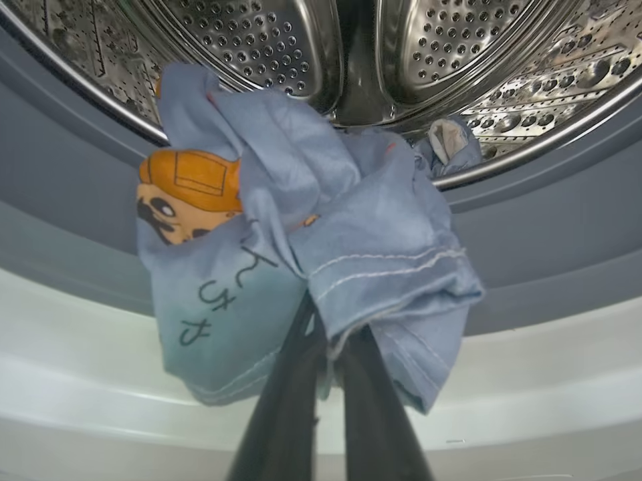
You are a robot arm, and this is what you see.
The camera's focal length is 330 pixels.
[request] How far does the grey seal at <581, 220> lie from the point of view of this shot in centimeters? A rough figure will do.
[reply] Roughly 11 cm
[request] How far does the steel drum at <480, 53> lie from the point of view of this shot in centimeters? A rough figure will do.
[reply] Roughly 34 cm
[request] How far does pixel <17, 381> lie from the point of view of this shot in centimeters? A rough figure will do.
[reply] Roughly 13 cm
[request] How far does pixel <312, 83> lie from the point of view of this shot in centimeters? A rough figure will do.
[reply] Roughly 37 cm
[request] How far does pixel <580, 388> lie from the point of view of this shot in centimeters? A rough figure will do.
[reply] Roughly 14 cm
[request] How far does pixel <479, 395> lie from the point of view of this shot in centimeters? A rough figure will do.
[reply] Roughly 16 cm
